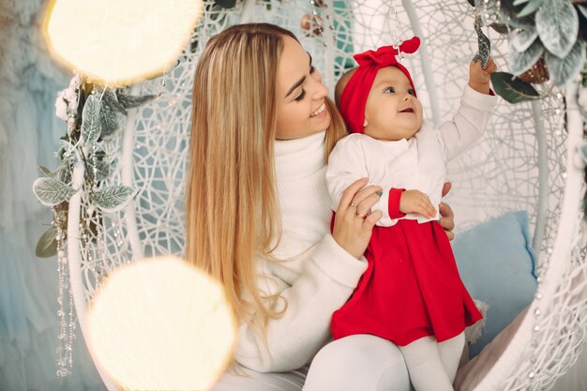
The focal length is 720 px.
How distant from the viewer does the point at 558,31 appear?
96 centimetres

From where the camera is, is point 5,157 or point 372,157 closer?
point 372,157

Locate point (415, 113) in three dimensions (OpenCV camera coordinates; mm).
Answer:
(240, -160, 1416)

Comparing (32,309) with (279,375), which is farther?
(32,309)

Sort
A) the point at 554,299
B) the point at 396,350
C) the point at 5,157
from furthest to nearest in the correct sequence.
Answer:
the point at 5,157
the point at 396,350
the point at 554,299

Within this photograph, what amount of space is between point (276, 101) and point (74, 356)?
4.09 ft

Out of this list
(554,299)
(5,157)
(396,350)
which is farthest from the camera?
(5,157)

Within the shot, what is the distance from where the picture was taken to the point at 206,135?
1513 mm

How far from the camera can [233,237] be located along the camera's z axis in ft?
4.76

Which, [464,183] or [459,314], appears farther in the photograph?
[464,183]

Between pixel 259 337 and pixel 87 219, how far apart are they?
0.43m

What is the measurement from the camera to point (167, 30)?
1639 millimetres

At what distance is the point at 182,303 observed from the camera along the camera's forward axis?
5.09ft

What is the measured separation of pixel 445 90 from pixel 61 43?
112 cm

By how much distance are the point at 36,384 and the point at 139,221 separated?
0.58 m

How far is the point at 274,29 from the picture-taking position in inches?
58.1

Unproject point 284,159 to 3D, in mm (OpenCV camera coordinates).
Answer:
(-19, -74, 1503)

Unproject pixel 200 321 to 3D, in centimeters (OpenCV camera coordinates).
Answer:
(-19, 26, 149)

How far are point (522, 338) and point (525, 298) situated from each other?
70 centimetres

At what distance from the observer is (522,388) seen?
1135 millimetres

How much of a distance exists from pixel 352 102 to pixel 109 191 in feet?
1.71

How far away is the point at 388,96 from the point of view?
1.41m

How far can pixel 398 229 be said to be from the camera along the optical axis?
1.35m
